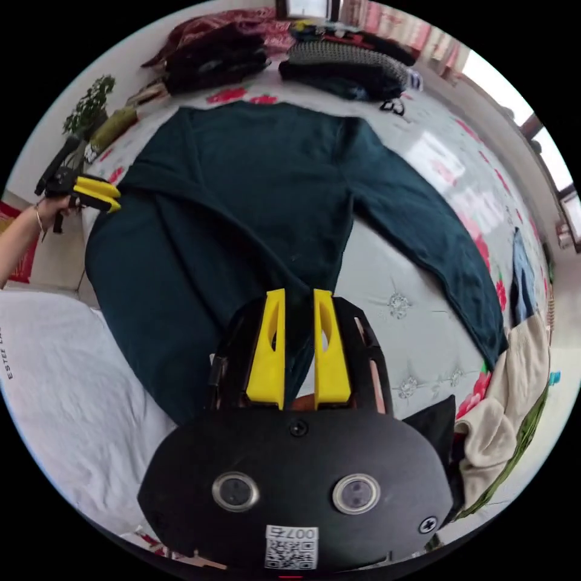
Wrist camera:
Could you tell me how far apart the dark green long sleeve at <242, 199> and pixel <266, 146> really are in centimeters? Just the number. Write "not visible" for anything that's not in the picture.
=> 14.4
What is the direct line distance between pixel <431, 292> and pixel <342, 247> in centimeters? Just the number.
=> 20.3
